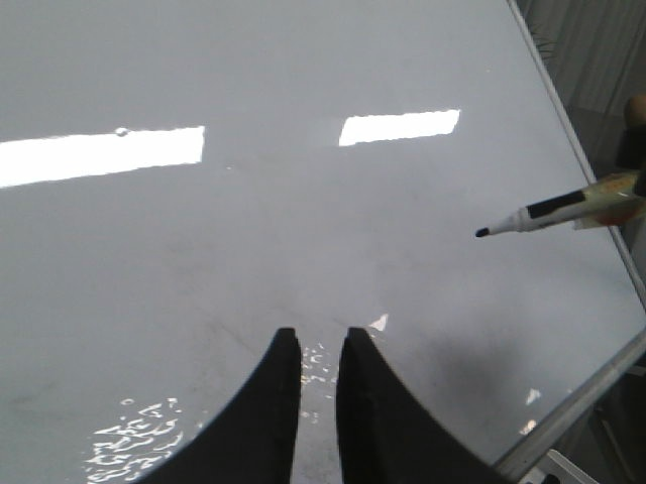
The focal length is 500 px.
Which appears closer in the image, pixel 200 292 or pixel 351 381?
pixel 351 381

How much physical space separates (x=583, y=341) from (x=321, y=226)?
0.329 metres

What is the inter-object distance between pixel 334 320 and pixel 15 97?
21.2 cm

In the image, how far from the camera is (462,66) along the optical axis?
0.528 meters

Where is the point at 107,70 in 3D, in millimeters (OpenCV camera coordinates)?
(-120, -85, 279)

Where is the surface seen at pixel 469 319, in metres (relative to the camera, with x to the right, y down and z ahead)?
(0.117, 0.078, 0.400)

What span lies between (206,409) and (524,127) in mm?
475

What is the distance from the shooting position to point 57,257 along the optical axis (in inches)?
9.19

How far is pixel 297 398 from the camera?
107 mm

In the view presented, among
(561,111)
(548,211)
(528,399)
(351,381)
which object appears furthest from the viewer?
(561,111)

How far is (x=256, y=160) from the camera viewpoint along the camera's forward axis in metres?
0.320

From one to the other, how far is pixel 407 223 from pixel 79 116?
239mm

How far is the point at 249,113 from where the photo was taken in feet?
1.081

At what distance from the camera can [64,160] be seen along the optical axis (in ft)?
0.818

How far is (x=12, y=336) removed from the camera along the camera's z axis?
0.213 m

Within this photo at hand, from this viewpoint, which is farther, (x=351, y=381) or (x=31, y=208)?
(x=31, y=208)

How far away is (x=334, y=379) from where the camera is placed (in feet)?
0.990

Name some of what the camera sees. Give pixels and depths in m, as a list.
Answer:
- marker (550, 207): 0.271 m
